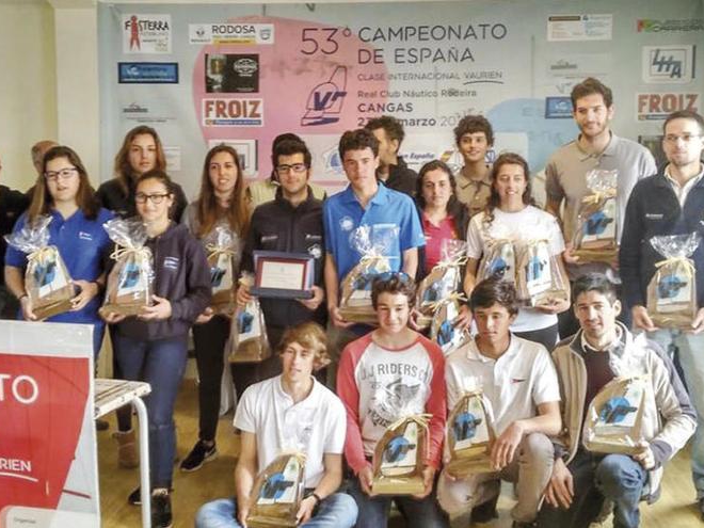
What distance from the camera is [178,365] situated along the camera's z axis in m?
3.31

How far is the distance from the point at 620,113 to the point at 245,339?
8.81 ft

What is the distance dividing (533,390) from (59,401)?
1.56m

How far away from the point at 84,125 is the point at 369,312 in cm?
251

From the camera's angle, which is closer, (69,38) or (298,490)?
(298,490)

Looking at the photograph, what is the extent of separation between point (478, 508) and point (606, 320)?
3.02 ft

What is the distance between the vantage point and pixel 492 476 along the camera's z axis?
2964mm

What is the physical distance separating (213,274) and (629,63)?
278 centimetres

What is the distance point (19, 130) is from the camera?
16.7 ft

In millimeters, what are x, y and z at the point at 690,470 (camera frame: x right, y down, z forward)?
(1501, 917, 3739)

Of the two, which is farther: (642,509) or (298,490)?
(642,509)

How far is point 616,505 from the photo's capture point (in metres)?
2.86

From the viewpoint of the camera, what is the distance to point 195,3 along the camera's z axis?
491 cm

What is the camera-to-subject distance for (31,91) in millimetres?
5068

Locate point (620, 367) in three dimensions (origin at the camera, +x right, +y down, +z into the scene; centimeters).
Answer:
(91, 35, 287)

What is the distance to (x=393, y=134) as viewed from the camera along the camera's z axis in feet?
12.9

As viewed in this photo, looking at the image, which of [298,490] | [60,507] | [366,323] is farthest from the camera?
[366,323]

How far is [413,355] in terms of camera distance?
2.99 m

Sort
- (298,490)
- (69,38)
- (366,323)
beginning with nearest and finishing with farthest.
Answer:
(298,490) < (366,323) < (69,38)

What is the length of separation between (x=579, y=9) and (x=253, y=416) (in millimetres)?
3225

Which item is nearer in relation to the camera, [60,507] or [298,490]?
[60,507]

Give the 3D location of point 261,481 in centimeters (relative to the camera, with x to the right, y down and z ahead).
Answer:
(-29, 71, 277)

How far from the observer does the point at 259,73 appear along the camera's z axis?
195 inches
